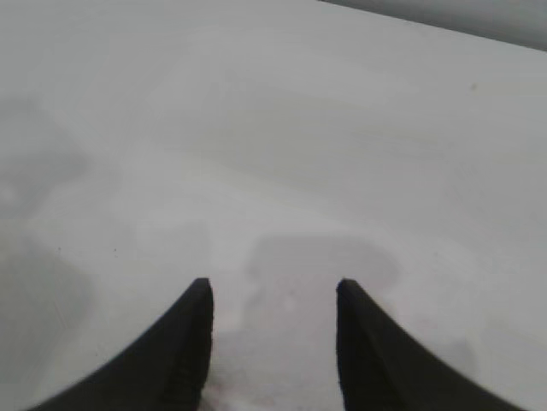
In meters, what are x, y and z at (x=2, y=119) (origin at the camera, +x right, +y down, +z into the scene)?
(-0.181, -0.051, 0.291)

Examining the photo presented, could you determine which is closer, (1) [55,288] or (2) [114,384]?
(2) [114,384]

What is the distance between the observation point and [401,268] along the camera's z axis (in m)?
0.24

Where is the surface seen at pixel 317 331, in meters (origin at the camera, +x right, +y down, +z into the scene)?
(0.022, 0.072, 0.233)

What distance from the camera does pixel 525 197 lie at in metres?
0.25

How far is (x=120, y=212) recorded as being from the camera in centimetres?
26.5

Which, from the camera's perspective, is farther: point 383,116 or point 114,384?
point 383,116

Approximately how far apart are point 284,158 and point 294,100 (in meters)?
0.04

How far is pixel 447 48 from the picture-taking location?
0.931ft

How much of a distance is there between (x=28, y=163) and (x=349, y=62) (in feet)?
0.71

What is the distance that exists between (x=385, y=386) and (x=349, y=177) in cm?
18.3

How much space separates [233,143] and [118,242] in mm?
91

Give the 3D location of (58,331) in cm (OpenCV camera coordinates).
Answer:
(-12.5, 7.7, 25.2)

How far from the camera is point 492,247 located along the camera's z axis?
23.7 centimetres

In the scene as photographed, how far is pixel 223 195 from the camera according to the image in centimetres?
25.9

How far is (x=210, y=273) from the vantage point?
0.25 metres

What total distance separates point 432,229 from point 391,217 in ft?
0.07

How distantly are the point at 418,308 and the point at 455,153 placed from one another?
0.305 feet

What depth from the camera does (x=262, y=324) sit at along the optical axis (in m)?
0.24

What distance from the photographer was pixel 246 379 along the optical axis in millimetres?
233
